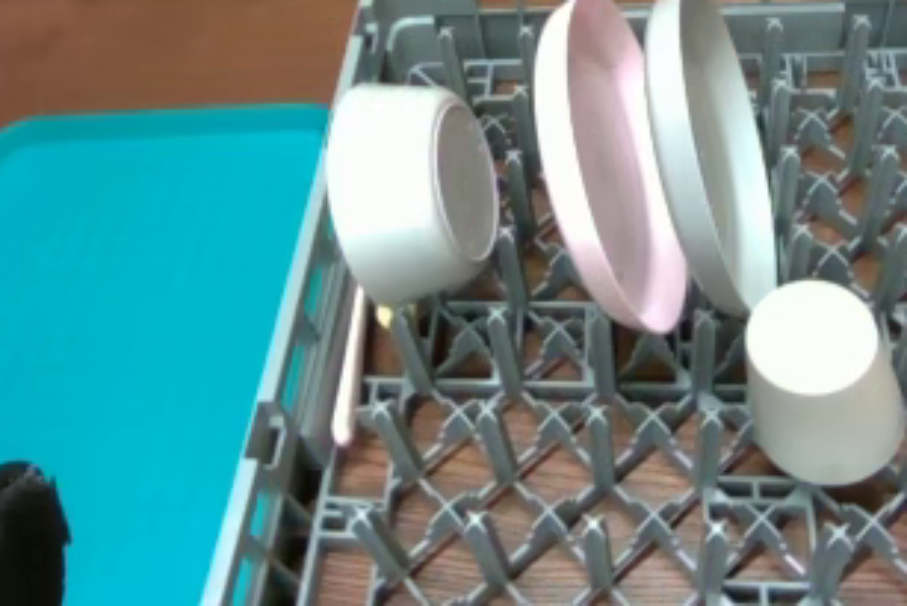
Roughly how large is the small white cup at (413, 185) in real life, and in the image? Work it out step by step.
Actual size ~ 10.4 cm
Opposite edges: (413, 87), (413, 300)
Size in pixels = 300 - 87 = 213 px
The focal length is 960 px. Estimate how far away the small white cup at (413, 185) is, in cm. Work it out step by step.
Distance from the camera = focal length * actual size / size in pixels = 960 * 10.4 / 213 = 46.9 cm
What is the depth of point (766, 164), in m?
0.615
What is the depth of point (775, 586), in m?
0.456
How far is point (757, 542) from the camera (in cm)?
47.5
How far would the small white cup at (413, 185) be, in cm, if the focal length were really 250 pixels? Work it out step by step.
Distance from the camera = focal length * actual size / size in pixels = 250 * 10.4 / 213 = 12.2 cm
